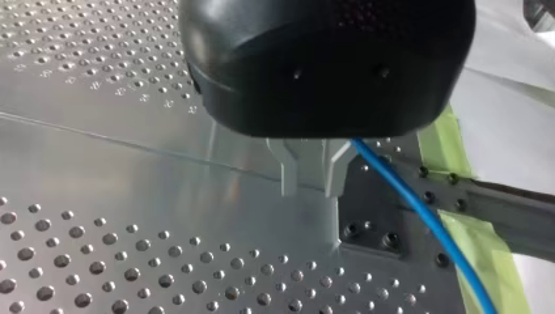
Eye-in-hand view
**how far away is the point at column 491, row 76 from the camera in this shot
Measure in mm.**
526 mm.

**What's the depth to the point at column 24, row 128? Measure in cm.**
28.4 cm.

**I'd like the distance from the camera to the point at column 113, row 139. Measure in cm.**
29.8 cm.

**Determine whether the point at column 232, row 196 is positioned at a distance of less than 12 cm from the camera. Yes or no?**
No.

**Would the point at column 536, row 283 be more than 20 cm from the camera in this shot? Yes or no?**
Yes.

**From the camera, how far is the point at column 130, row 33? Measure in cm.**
39.0 cm.

